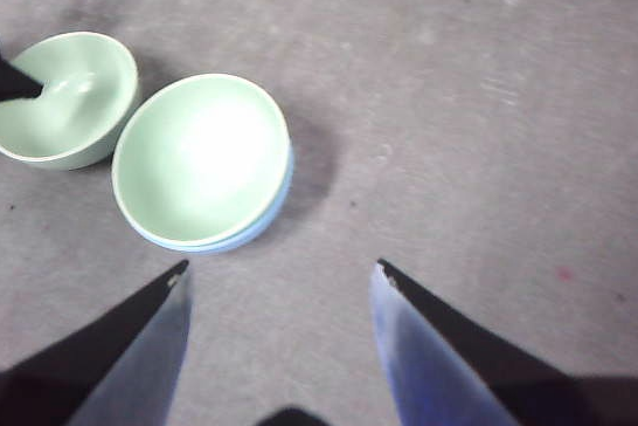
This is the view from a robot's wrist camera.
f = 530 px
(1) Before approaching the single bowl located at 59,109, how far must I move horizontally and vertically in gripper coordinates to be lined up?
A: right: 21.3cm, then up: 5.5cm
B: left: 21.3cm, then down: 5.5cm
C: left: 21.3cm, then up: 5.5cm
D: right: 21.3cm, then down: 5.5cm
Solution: B
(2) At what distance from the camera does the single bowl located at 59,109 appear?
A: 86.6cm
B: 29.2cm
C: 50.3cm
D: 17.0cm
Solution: C
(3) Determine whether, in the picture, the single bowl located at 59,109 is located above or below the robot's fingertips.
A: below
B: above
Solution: B
